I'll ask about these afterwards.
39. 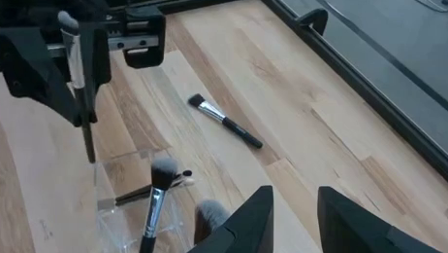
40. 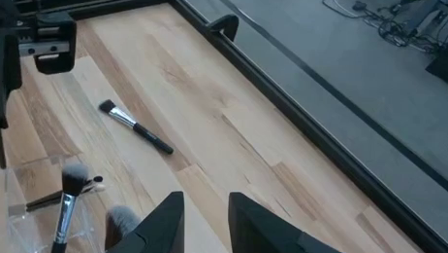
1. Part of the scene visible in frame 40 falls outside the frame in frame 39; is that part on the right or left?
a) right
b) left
a
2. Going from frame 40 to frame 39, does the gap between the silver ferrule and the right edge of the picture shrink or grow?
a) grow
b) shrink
b
